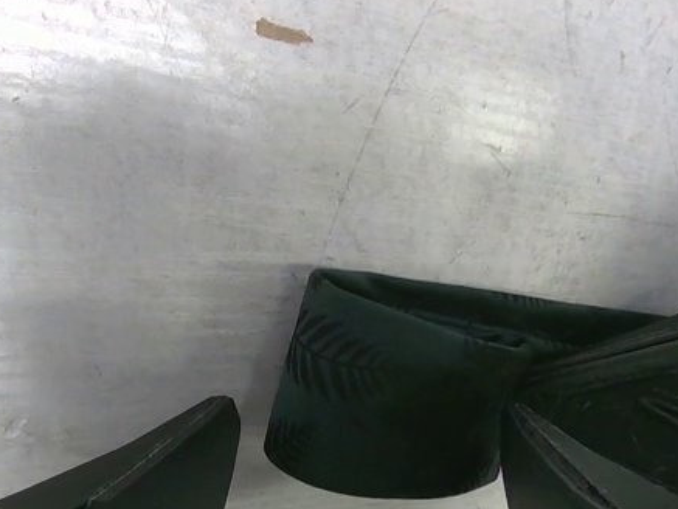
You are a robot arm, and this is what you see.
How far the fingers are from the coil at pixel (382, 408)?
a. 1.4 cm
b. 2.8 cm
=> a
